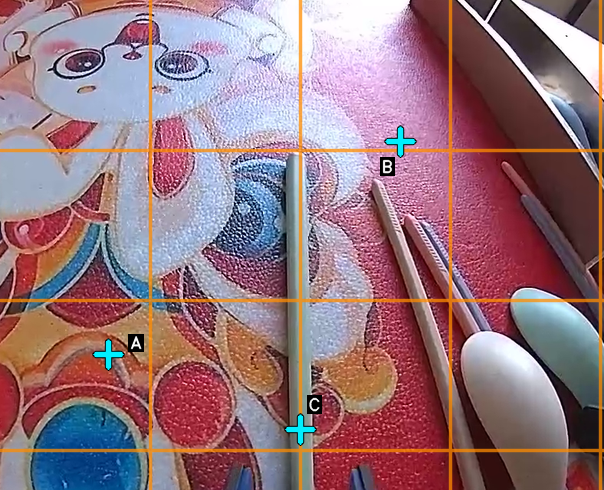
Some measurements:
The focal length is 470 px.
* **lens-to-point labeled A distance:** 132 mm
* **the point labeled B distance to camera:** 229 mm
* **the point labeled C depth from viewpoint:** 131 mm
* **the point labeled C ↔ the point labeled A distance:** 63 mm
